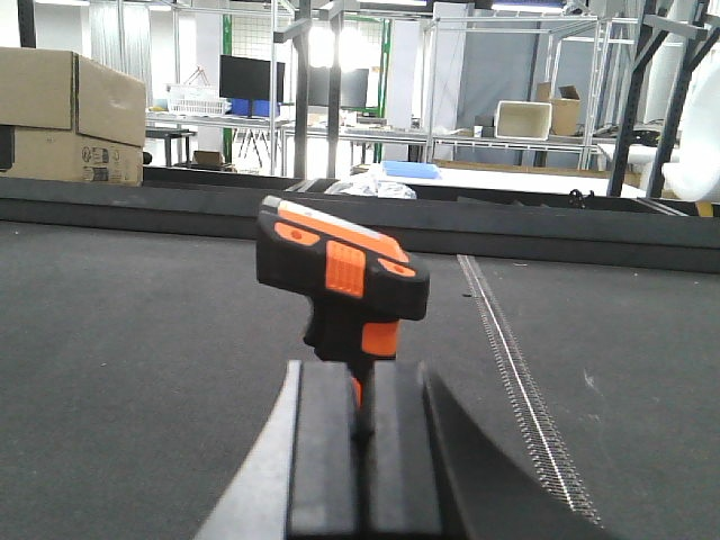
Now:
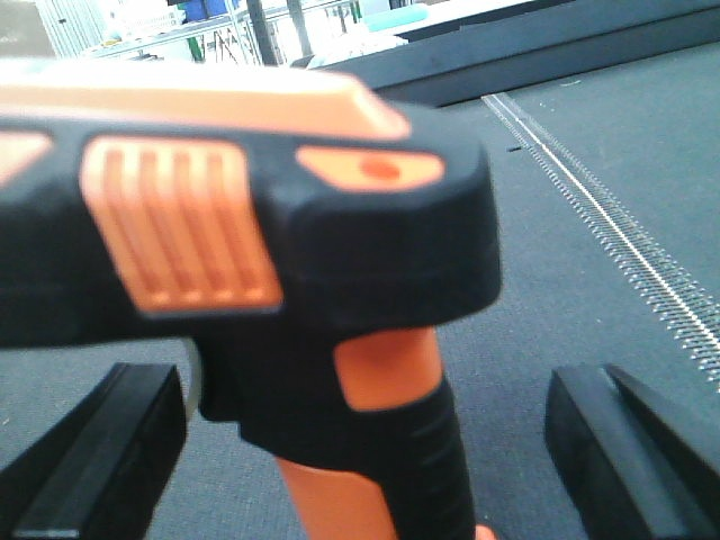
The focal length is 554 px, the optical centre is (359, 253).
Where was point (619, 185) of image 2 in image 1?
[522, 335]
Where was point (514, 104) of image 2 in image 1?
[477, 266]
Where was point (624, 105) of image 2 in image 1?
[548, 289]
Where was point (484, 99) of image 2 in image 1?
[458, 257]
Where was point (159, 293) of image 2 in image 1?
[333, 284]
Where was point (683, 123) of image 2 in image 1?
[578, 311]
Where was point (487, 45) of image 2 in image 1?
[469, 221]
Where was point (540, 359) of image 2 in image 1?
hidden
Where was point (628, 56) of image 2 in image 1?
[564, 258]
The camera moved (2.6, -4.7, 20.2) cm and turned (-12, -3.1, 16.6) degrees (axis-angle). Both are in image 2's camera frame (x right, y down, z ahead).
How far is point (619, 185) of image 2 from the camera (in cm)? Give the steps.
Match in image 1: (522, 335)
Lens distortion: small
Corrected for the turn = (522, 335) rotated by (12, 3.1, -16.6) degrees = (555, 165)
Shift in x = 555 - 619 = -64 px
Pixels from centre = 555 - 359 = 196 px
Depth = (focal length * move right - pixels from centre * move ahead) / shift = (554 * 2.6 - 196 * 20.2) / (-64) = (1440.4 - 3959.2) / (-64) = -2518.8 / (-64) = 39.4 cm
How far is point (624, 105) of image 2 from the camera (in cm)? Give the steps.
Match in image 1: (548, 289)
Lens distortion: small
Corrected for the turn = (548, 289) rotated by (12, 3.1, -16.6) degrees = (571, 111)
Shift in x = 571 - 624 = -53 px
Pixels from centre = 571 - 359 = 212 px
Depth = (focal length * move right - pixels from centre * move ahead) / shift = (554 * 2.6 - 212 * 20.2) / (-53) = (1440.4 - 4282.4) / (-53) = -2842 / (-53) = 53.6 cm
